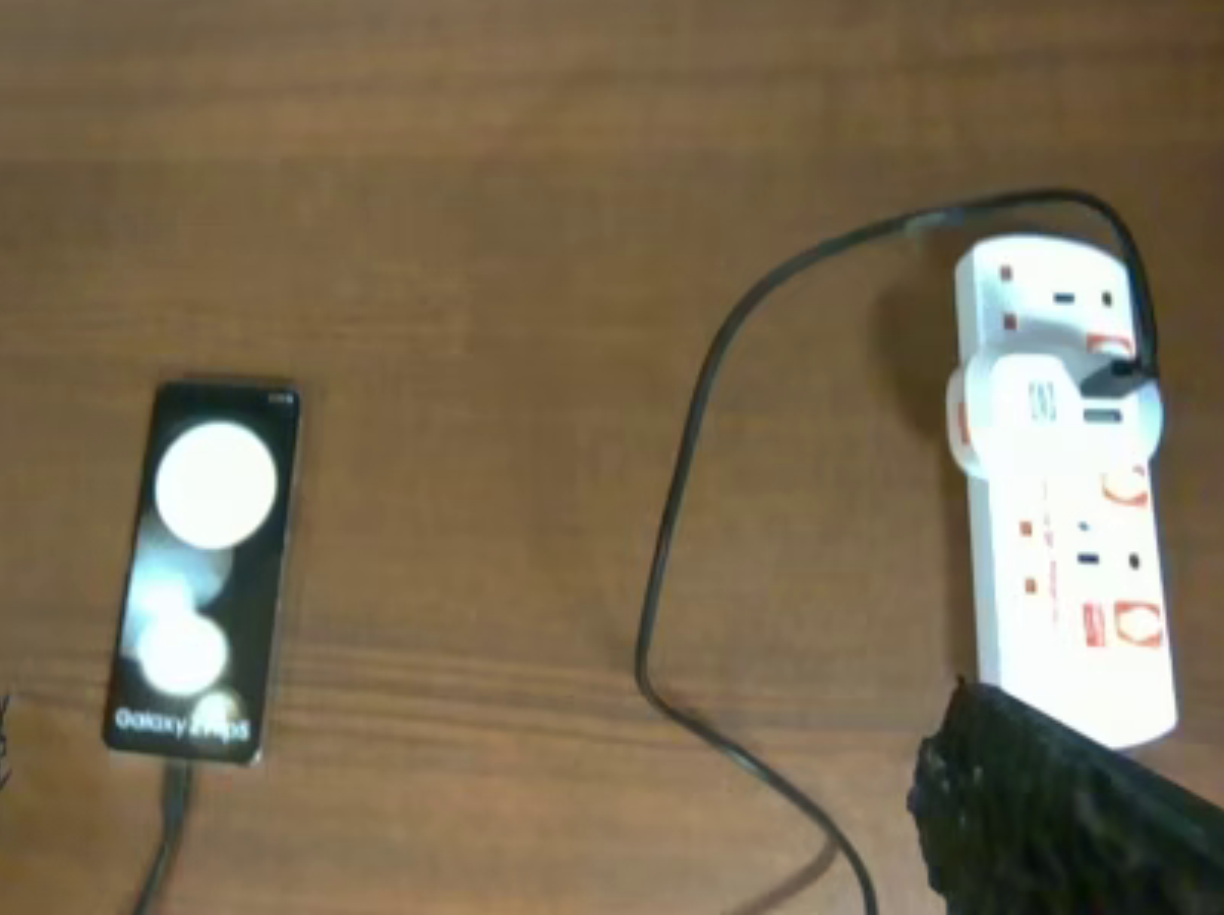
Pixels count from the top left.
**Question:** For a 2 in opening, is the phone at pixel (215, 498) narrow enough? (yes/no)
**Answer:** No

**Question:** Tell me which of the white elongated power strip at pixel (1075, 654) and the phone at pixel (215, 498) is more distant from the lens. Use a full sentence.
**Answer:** Depth comparison of the white elongated power strip at pixel (1075, 654) and the phone at pixel (215, 498): the farther is the phone.

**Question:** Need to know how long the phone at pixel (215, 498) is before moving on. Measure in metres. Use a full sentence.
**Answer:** Measured end to end, the phone at pixel (215, 498) is approximately 0.165 m.

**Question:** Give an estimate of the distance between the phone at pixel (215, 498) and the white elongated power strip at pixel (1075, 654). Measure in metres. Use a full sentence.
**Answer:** Between the phone at pixel (215, 498) and the white elongated power strip at pixel (1075, 654), the distance is 0.361 m.

